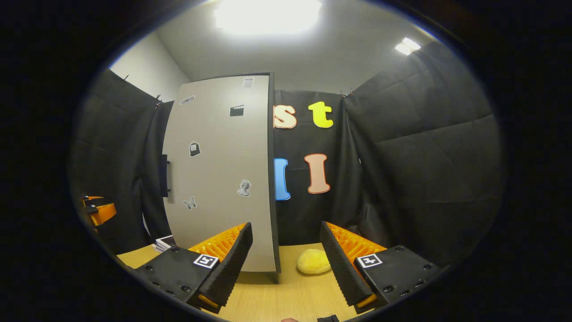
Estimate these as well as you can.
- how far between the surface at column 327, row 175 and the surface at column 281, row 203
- Roughly 36.5 cm.
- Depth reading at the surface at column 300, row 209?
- Roughly 86.0 cm.
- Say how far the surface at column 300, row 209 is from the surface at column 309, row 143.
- Roughly 49.3 cm.
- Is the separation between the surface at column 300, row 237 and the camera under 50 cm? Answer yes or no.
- No
